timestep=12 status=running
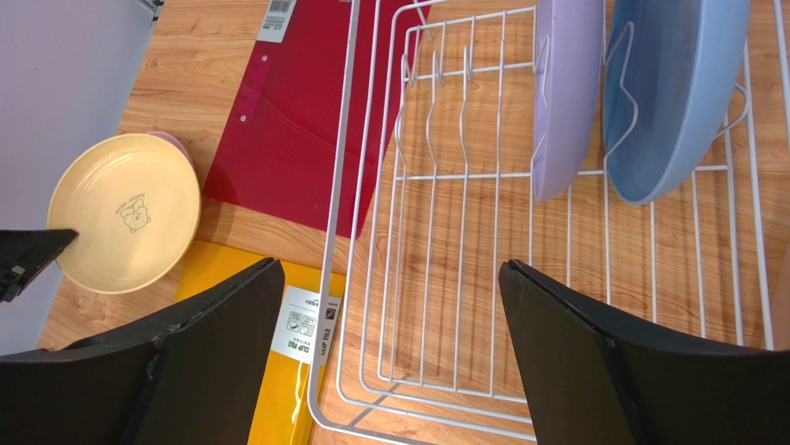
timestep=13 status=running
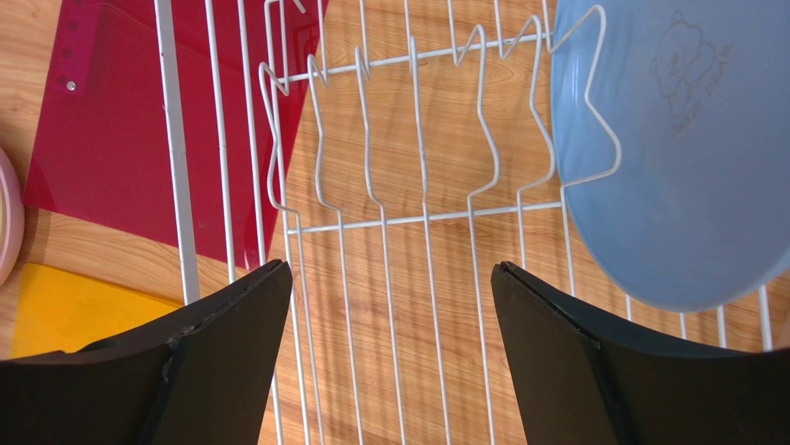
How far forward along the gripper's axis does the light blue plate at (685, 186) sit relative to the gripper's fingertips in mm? 37 millimeters
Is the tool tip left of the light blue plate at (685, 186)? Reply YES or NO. YES
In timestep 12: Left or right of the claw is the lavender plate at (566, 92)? right
